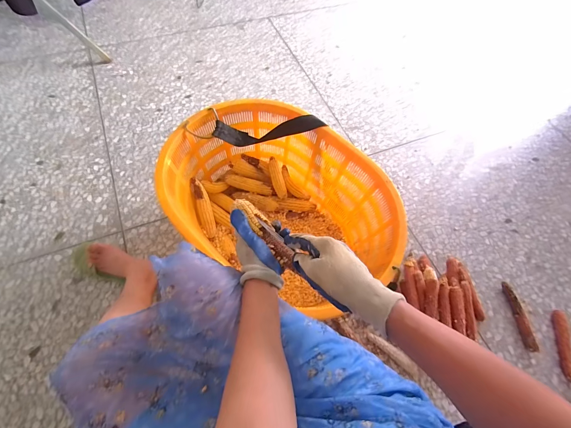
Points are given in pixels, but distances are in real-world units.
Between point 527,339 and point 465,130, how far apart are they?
88.7 centimetres

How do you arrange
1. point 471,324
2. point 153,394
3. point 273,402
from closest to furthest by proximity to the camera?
point 273,402 → point 153,394 → point 471,324

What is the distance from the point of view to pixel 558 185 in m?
1.198

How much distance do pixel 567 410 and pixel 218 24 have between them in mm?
1938

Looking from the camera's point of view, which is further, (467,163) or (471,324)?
(467,163)

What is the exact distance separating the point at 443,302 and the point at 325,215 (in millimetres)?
440

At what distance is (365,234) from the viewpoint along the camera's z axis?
818 mm

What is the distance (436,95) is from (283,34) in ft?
2.910

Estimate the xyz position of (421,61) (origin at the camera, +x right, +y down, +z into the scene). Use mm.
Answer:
(753, -847, 1564)

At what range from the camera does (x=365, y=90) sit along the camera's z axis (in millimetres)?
1371

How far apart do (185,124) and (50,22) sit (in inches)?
58.30

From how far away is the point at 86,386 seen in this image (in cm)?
41.0

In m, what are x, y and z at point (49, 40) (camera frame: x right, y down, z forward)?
(-1.216, -0.893, 1.450)

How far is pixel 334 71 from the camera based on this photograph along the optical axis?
1462 millimetres

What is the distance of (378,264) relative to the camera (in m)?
0.670

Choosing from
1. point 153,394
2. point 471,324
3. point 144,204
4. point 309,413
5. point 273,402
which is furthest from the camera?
point 144,204

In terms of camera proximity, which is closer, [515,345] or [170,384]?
[170,384]

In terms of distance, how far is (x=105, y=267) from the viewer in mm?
834

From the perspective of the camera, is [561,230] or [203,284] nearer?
[203,284]

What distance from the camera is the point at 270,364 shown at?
0.317 metres

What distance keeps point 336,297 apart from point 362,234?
1.762 feet

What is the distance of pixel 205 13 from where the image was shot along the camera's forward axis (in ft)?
5.379

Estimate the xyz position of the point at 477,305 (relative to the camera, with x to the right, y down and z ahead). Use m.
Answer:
(0.601, 0.288, 0.881)
